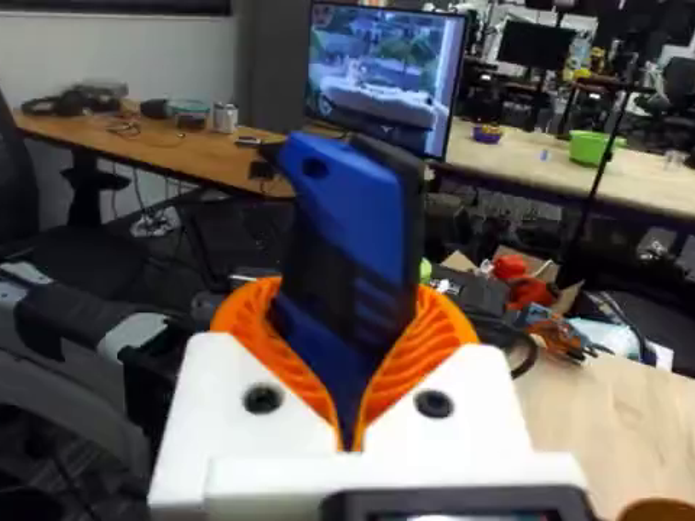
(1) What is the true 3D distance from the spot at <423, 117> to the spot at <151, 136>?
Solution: Roughly 0.94 m
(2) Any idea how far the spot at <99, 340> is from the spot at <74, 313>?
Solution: Roughly 0.04 m
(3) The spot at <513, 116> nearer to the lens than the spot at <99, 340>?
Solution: Nope
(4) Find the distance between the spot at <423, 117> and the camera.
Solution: Roughly 1.40 m
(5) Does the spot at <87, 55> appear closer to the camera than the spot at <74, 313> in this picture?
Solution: Nope
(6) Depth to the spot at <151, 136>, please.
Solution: Roughly 1.77 m
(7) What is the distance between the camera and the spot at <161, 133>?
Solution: Roughly 1.82 m
